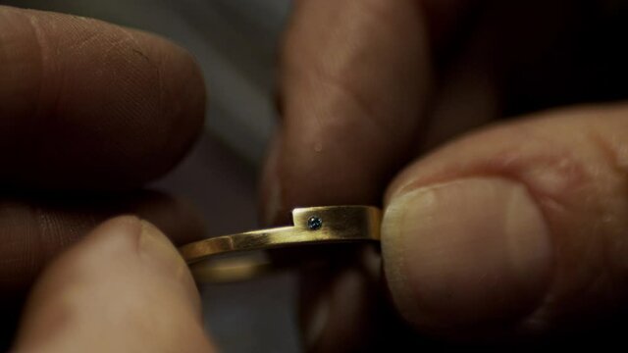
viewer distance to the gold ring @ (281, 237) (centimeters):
11.2
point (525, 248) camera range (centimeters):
11.2
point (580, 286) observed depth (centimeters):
11.3
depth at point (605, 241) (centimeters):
11.1
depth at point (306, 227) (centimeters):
11.2
